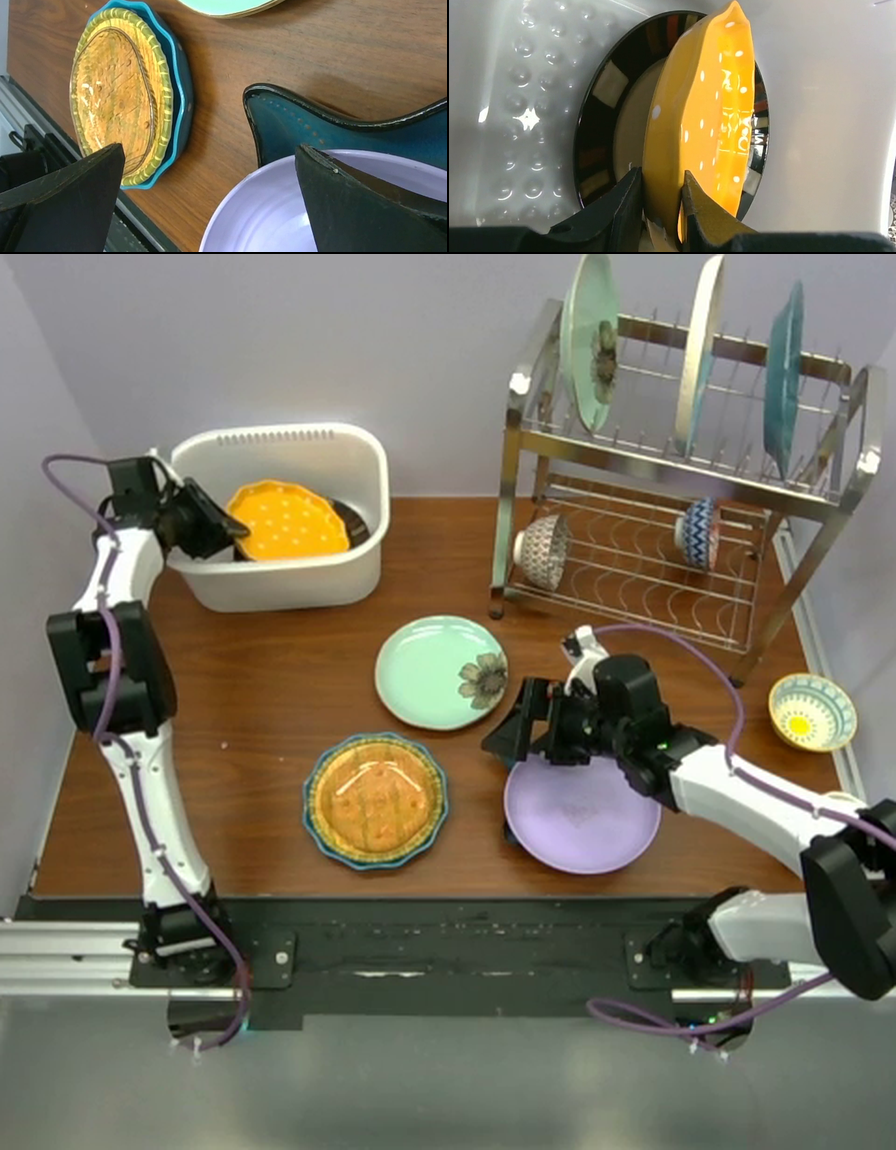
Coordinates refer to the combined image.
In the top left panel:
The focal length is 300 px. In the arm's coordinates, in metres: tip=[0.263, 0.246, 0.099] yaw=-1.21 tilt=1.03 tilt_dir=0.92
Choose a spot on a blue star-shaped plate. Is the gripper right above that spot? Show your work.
Blue star-shaped plate: pixel (296, 119)
Going straight down, the gripper lands at: (259, 138)
Offset right in the image ≈ 0.023 m
Offset up in the image ≈ 0.013 m
Image right, in the arm's axes = (cos(yaw), sin(yaw)) = (cos(-1.21), sin(-1.21)) = (0.353, -0.936)
Image up, in the arm's axes = (-sin(yaw), cos(yaw)) = (0.936, 0.353)
Move = offset right * image right + offset up * image up = 0.023 * (0.353, -0.936) + 0.013 * (0.936, 0.353) = (0.020, -0.017) m
New position = tip + move = (0.263, 0.246) + (0.020, -0.017) = (0.283, 0.229) m
Distance to move = sqrt(0.020^2 + (-0.017)^2) = 0.026 m
Lined up (within 0.02 m)? 0.026 >= 0.02, so no
